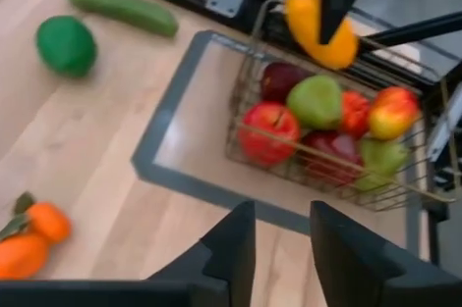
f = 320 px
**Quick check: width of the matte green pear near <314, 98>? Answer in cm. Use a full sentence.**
A gripper closing on the matte green pear near <314, 98> needs an opening of about 6.9 cm.

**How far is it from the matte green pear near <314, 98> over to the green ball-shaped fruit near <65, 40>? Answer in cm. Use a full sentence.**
A string stretched from the matte green pear near <314, 98> to the green ball-shaped fruit near <65, 40> would measure 31.0 cm.

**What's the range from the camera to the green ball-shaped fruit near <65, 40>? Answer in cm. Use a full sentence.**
The estimated depth of the green ball-shaped fruit near <65, 40> from the camera is 37.6 cm.

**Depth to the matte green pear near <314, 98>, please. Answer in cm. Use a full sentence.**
The z-distance from the camera to the matte green pear near <314, 98> is 40.5 cm.

